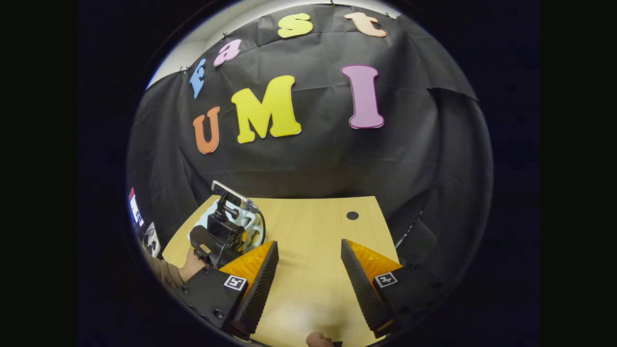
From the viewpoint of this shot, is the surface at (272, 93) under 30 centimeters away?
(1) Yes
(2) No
2
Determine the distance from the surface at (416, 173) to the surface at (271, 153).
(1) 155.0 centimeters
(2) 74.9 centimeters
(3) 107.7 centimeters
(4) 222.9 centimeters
2
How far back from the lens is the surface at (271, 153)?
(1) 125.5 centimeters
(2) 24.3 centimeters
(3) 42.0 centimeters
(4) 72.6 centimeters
4
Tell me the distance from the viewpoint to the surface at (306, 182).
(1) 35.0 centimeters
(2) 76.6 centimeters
2
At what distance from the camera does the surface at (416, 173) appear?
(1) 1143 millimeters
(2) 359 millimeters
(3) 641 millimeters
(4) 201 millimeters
3
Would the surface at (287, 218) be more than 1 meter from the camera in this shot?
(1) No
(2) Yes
1
